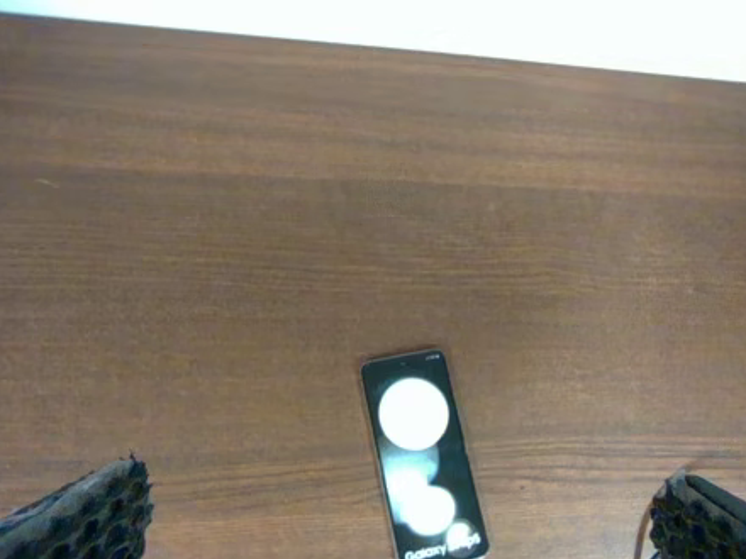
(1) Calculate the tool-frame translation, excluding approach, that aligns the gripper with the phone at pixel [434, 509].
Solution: Go 1.6 cm to the right and 25.6 cm down.
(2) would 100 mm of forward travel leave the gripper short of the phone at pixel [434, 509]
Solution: yep
